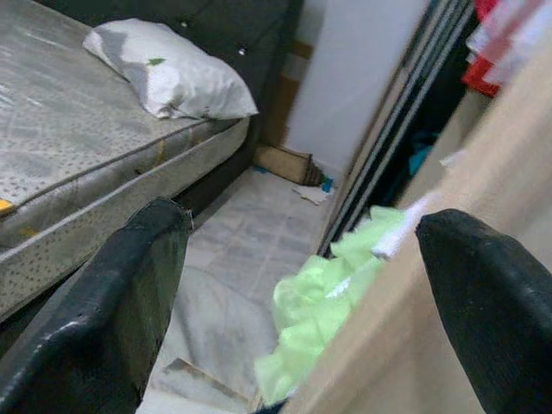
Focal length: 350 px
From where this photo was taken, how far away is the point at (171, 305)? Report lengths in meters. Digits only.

0.089

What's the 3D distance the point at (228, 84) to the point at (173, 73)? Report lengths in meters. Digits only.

0.169

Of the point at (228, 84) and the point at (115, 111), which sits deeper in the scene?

point at (228, 84)

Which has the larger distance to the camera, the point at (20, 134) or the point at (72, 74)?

point at (72, 74)

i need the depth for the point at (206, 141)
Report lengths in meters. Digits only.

1.104

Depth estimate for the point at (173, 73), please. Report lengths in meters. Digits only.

0.997

